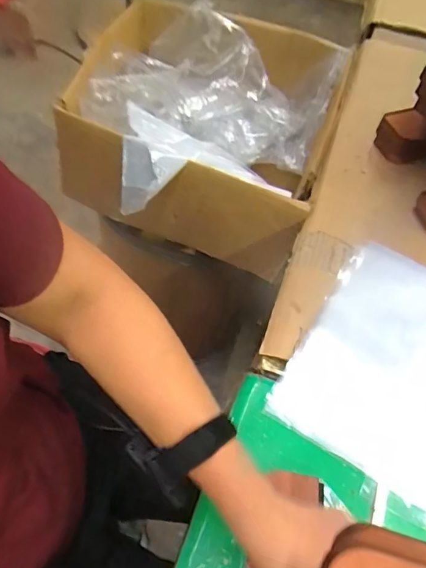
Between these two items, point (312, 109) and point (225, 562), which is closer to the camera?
point (225, 562)

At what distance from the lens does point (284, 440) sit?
1.343 ft

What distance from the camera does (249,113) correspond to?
0.73m

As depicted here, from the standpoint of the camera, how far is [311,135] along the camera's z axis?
29.25 inches

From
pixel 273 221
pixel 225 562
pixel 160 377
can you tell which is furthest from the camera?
pixel 273 221

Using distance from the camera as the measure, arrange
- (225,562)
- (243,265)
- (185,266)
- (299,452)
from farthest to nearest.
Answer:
(185,266), (243,265), (299,452), (225,562)

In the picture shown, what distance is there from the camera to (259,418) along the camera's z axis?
423mm

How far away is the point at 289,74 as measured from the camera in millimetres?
809

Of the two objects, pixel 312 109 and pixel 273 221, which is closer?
pixel 273 221

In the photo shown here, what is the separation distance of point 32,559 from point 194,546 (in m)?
0.13

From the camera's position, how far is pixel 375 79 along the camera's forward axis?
35.02 inches

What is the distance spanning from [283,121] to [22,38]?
4.031 feet

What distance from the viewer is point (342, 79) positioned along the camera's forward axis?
705 millimetres

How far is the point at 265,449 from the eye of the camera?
40.2 centimetres

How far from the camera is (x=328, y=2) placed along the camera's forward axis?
2.19m

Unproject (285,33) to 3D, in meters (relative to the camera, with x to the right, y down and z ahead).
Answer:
(0.112, -0.391, 0.749)

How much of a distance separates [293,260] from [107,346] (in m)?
0.30

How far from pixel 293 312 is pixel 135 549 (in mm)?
339

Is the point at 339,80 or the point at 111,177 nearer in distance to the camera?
the point at 111,177

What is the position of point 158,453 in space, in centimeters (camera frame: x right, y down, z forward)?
(-4.4, 13.9, 33.3)

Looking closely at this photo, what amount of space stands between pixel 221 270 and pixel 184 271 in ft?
0.22

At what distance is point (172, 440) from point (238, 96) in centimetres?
59.1

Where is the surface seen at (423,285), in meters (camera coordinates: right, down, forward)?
(0.237, 0.005, 0.510)
